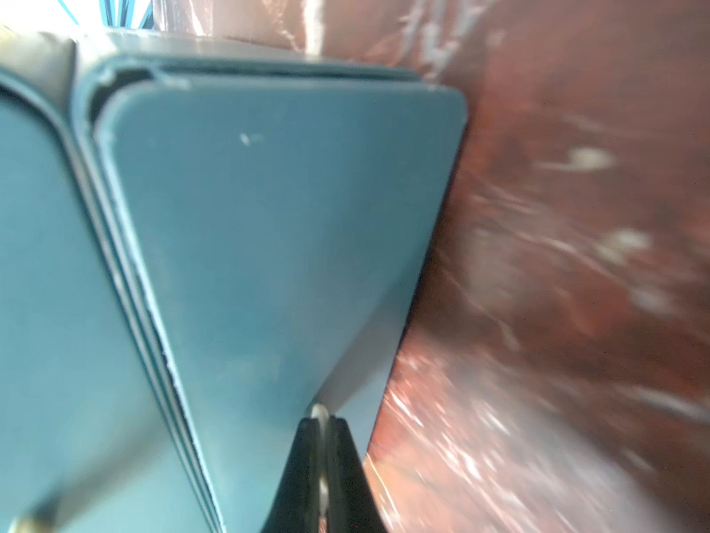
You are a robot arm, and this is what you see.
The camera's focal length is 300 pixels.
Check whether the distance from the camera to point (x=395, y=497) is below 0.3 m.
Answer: yes
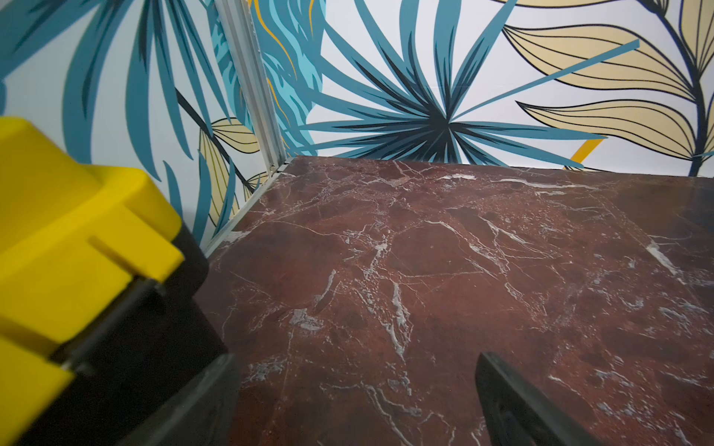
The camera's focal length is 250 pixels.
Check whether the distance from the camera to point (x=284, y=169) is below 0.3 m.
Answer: no
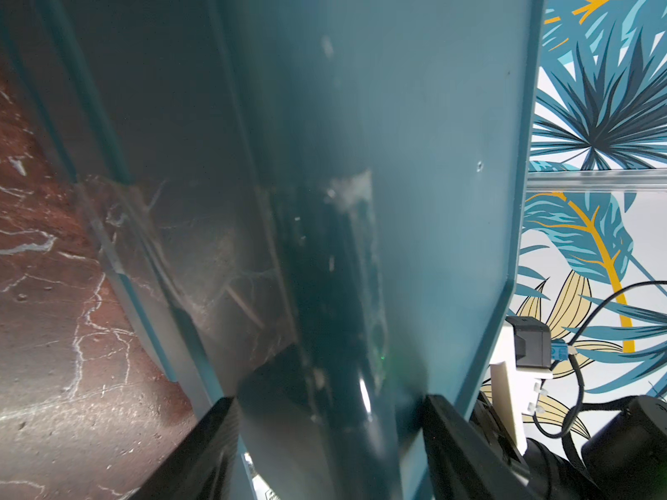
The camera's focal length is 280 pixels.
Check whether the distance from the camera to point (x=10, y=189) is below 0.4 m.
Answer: yes
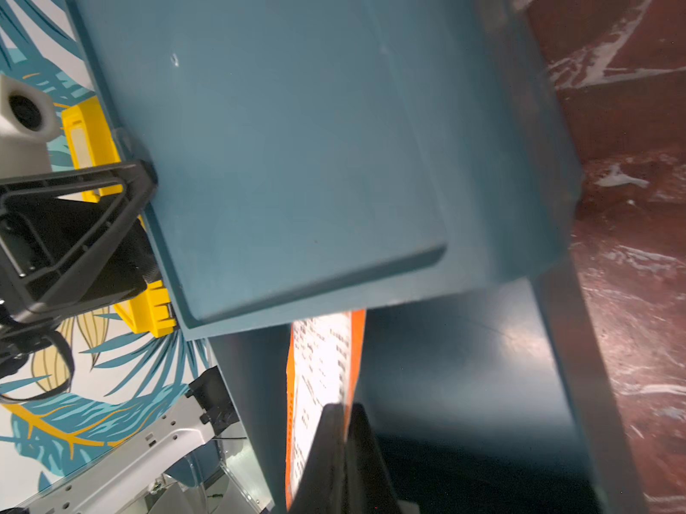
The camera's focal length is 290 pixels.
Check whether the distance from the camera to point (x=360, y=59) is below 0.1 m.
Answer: yes
